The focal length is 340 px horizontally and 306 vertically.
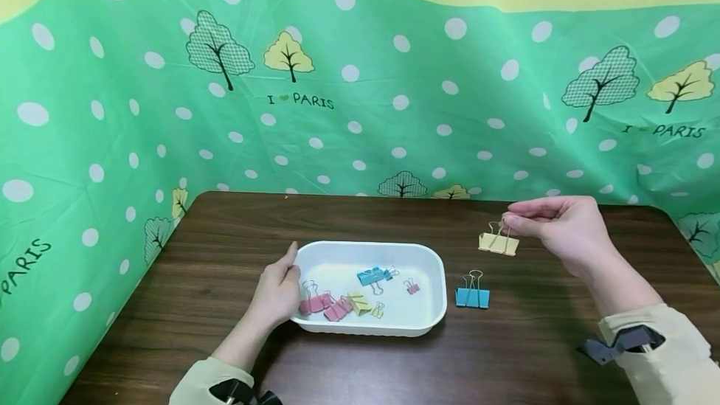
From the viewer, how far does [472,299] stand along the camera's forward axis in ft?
1.771

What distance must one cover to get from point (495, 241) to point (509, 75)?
0.805ft

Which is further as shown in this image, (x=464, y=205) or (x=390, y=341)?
(x=464, y=205)

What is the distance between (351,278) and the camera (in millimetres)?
591

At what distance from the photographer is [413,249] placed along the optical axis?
1.942ft

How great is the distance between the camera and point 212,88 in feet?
1.967

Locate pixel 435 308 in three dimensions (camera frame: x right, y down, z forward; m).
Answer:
(0.120, 0.187, 0.531)

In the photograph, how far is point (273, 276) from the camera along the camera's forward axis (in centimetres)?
49.2

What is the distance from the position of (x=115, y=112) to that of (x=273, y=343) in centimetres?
43.8

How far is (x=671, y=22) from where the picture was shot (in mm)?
451

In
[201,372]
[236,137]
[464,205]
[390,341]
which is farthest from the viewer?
[464,205]

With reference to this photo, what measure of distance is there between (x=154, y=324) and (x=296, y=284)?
0.262 meters

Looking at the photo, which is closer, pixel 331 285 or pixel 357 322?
pixel 357 322

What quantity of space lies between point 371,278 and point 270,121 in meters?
0.360

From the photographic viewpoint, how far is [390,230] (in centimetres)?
68.0

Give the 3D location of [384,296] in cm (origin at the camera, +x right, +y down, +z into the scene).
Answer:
(4.2, 17.5, 56.6)

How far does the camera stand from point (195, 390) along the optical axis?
37.4cm

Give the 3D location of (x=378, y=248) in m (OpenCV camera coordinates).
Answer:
(0.034, 0.091, 0.599)

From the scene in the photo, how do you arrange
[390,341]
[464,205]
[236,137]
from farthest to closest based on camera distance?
1. [464,205]
2. [236,137]
3. [390,341]

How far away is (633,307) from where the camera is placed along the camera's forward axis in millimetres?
340

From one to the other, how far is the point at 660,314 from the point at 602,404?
0.659 ft

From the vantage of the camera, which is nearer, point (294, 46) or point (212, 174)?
point (294, 46)

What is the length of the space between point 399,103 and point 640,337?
46.3 cm
